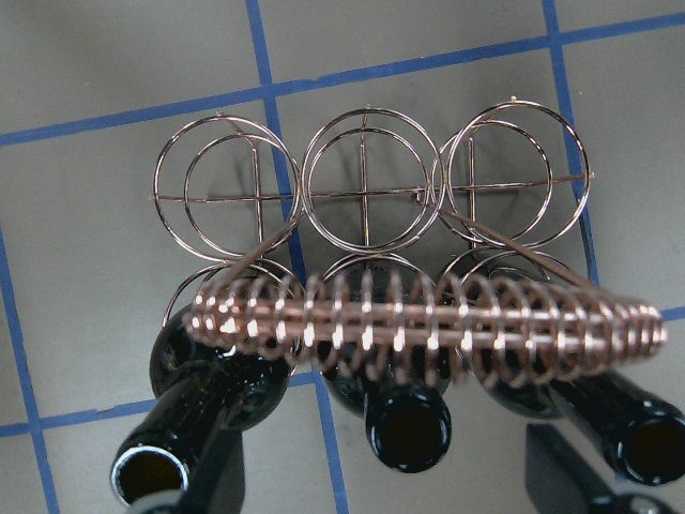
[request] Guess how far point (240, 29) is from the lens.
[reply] 39.7 cm
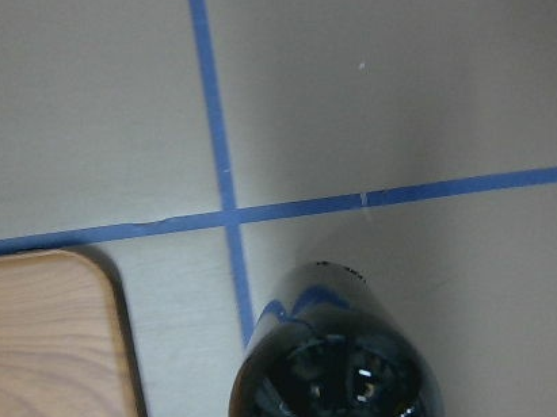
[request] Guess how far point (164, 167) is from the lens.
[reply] 41.0 cm
